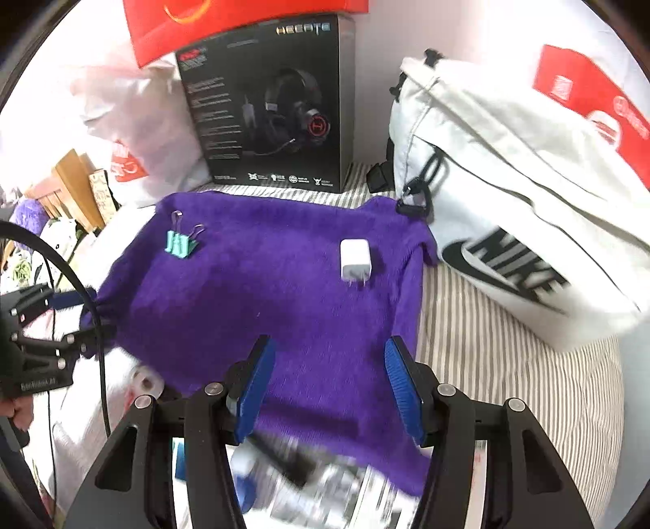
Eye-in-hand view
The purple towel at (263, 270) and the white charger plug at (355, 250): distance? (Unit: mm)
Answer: Straight line: 96 mm.
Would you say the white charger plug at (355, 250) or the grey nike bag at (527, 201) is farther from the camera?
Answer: The white charger plug, I'd say.
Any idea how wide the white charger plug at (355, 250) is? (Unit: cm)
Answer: About 2.7 cm, judging by the image.
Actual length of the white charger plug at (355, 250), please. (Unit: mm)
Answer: close to 39 mm
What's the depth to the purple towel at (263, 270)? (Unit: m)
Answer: About 0.250 m from the camera.
